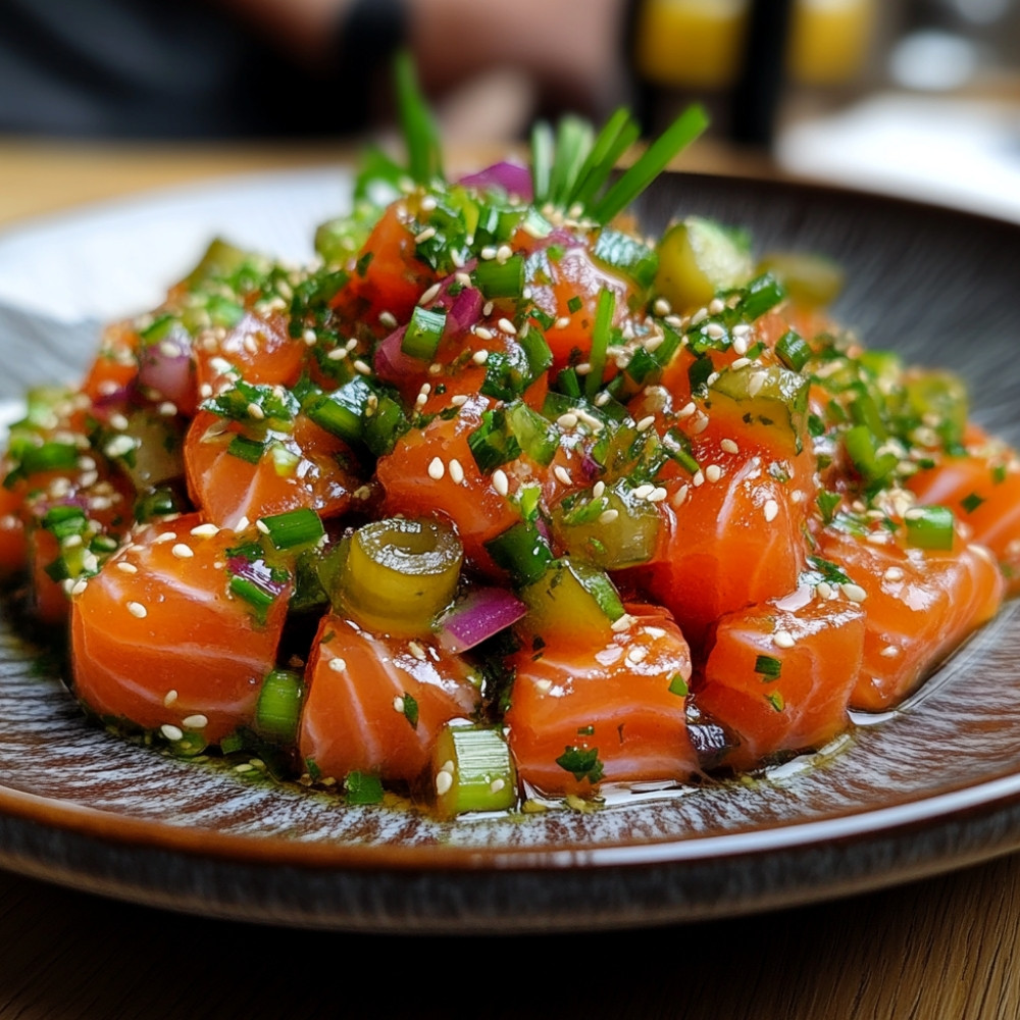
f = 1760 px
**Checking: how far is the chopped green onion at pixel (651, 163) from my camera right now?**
About 257 millimetres

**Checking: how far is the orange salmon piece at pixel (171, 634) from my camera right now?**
About 221 millimetres

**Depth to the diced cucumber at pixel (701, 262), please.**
About 249 millimetres

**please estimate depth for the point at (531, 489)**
About 220 millimetres

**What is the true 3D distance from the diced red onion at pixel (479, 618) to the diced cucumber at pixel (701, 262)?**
About 65 millimetres

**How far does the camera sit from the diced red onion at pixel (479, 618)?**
About 219 millimetres

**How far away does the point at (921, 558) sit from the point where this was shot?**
About 236 millimetres

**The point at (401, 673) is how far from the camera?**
About 216 millimetres

